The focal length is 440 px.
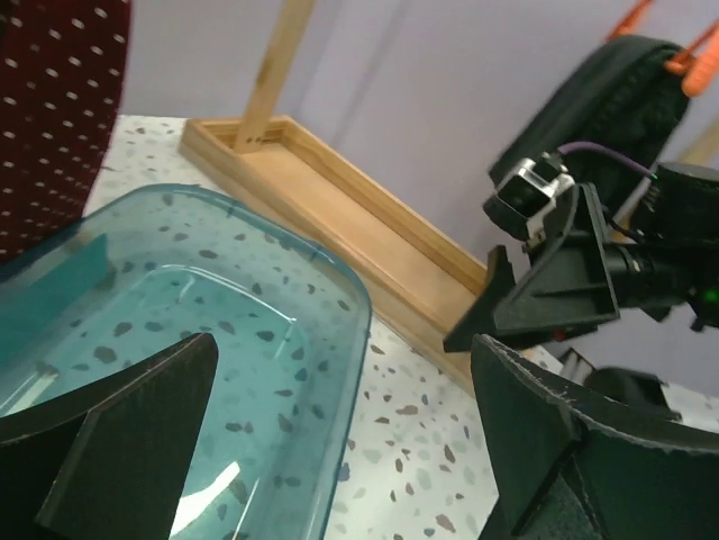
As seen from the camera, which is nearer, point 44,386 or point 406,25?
point 44,386

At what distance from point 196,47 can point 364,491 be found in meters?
0.681

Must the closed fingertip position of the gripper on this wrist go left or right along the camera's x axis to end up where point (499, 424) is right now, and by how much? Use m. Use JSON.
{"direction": "right", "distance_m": 0.044}

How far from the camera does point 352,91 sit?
886mm

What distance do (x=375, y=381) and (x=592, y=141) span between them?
32.9 centimetres

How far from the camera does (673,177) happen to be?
324 millimetres

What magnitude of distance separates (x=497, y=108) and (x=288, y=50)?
355 millimetres

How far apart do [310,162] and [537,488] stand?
760 mm

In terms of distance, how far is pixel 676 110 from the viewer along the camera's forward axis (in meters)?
0.396

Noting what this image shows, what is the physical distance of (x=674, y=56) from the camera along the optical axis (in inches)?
14.32

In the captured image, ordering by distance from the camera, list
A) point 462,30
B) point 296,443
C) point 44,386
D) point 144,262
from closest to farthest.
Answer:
1. point 44,386
2. point 296,443
3. point 144,262
4. point 462,30

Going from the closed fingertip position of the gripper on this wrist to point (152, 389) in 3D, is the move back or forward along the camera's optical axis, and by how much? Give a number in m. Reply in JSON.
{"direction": "back", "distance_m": 0.046}

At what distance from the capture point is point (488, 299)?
39.3 centimetres

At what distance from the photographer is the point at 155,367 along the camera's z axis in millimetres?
108

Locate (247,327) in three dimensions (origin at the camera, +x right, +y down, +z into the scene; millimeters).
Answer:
(-123, 56, 453)

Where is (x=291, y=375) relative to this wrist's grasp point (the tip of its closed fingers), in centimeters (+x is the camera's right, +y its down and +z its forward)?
(-6.6, 7.6, 28.6)

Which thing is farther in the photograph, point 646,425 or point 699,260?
point 699,260

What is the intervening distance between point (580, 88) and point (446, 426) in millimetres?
392

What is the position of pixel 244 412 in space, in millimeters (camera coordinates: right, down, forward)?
(-106, 120, 379)

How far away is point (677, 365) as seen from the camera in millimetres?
684

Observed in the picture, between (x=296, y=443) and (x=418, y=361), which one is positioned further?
(x=418, y=361)

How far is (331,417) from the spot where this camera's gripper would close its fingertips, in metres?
0.192

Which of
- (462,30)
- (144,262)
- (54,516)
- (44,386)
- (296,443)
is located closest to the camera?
(54,516)

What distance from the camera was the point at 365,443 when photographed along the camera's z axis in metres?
0.415

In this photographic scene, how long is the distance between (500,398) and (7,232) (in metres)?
0.298

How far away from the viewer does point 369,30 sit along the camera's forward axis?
0.835 m

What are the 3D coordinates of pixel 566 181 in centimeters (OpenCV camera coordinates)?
(17.0, -7.8, 37.0)
